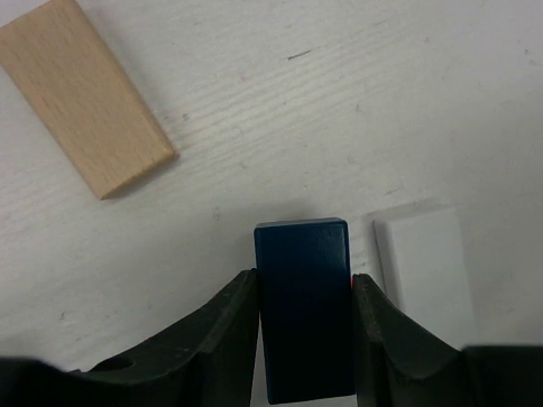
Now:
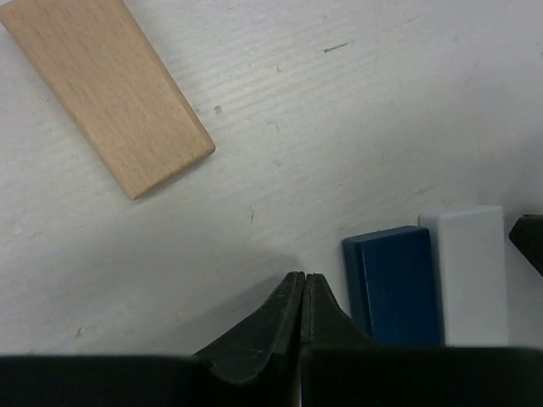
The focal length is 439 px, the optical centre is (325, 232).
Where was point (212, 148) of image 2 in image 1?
[173, 153]
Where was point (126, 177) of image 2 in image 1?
[94, 180]
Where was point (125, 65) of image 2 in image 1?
[91, 81]
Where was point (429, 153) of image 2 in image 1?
[398, 154]
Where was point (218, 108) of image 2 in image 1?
[185, 115]
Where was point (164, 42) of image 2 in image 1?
[135, 57]
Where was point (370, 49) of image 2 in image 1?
[335, 55]
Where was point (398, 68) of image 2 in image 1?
[365, 72]
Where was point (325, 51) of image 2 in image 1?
[289, 58]
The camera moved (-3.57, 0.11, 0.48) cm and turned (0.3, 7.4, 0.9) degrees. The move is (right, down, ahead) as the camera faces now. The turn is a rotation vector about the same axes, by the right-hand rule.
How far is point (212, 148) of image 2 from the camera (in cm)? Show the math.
Same point in image 1: (173, 153)
Lens distortion: small
Without the rotation = (173, 153) rotated by (-0.3, -7.4, -0.9) degrees = (105, 154)
Parallax in x = 105 - 212 = -107 px
Pixels from centre = 105 - 325 = -220 px
Depth = (focal length * move right - pixels from centre * move ahead) / parallax = (439 * (-3.57) - (-220) * 0.48) / (-107) = (-1567.23 - (-105.6)) / (-107) = -1461.63 / (-107) = 13.7 cm
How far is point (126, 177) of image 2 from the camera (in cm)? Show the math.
Same point in image 1: (94, 180)
Lens distortion: small
Without the rotation = (94, 180) rotated by (-0.3, -7.4, -0.9) degrees = (15, 183)
Parallax in x = 15 - 126 = -111 px
Pixels from centre = 15 - 325 = -310 px
Depth = (focal length * move right - pixels from centre * move ahead) / parallax = (439 * (-3.57) - (-310) * 0.48) / (-111) = (-1567.23 - (-148.8)) / (-111) = -1418.43 / (-111) = 12.8 cm
